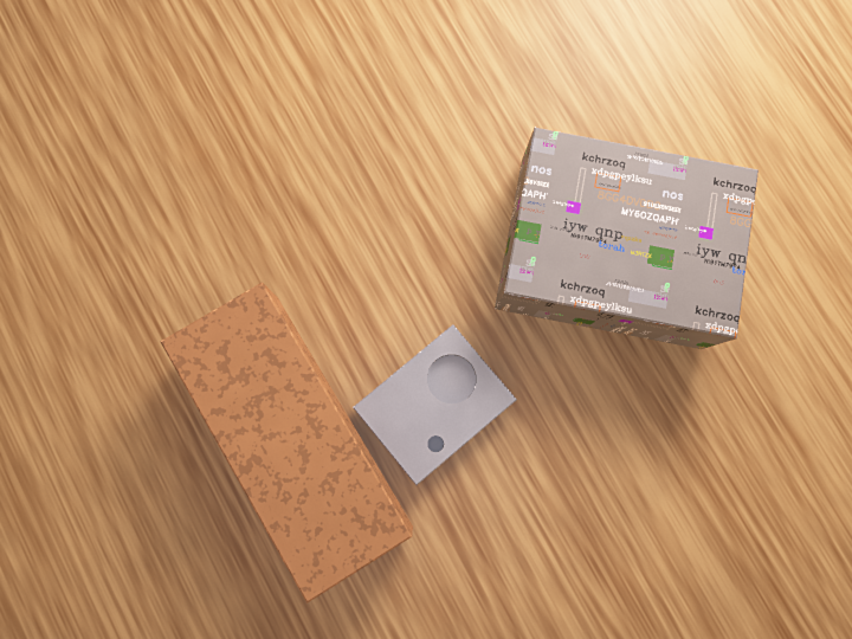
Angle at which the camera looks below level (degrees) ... 81
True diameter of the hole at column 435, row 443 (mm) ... 8
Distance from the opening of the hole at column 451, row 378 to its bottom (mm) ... 4
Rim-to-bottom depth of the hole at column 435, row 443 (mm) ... 7
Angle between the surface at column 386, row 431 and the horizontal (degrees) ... 0
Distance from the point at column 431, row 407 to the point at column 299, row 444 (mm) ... 68
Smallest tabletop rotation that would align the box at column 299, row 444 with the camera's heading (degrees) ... 36
